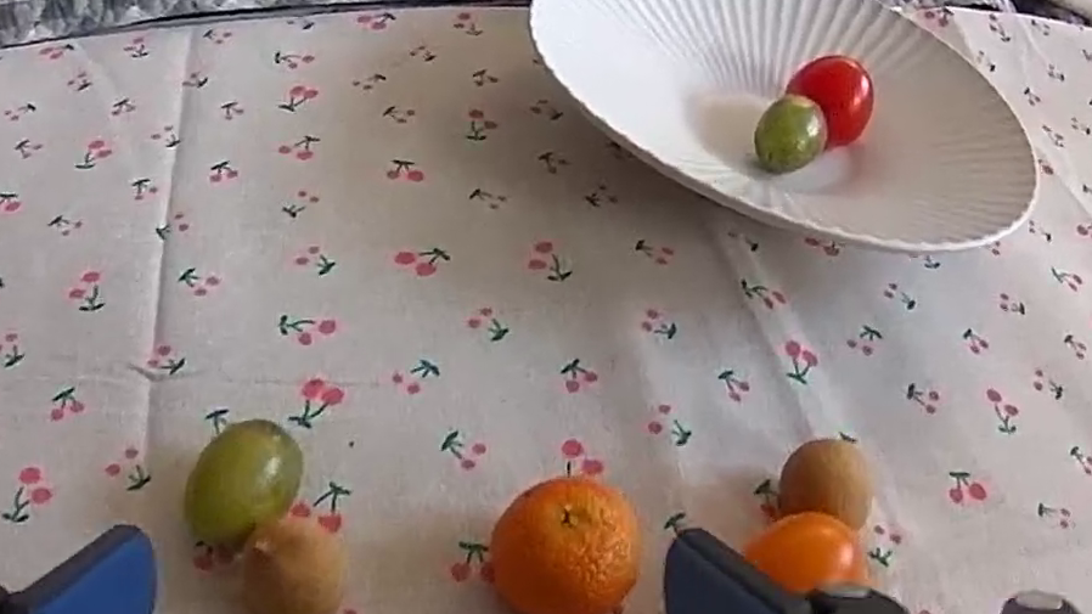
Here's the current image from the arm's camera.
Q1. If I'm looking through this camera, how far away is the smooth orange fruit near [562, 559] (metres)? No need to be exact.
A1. About 0.20 m.

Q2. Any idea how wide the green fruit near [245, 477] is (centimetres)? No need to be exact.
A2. About 4 cm.

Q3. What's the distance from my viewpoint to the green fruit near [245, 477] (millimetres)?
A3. About 220 mm.

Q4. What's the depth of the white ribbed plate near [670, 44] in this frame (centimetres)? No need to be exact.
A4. About 37 cm.

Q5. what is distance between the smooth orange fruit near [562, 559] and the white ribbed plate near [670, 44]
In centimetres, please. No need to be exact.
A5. About 26 cm.

